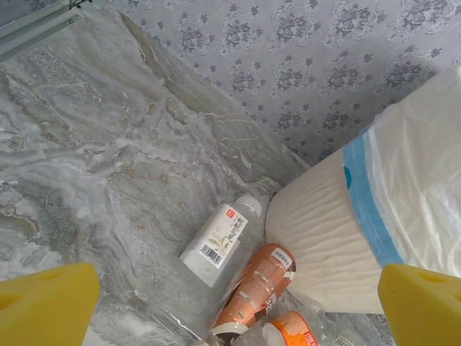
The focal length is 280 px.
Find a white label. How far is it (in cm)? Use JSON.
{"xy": [279, 254], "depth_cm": 36.4}
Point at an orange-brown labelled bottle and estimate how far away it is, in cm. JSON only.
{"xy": [269, 270], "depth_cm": 34.7}
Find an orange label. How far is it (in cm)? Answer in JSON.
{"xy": [297, 333], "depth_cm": 34.1}
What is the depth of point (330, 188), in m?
0.34
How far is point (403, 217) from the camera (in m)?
0.26
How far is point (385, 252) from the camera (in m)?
0.28
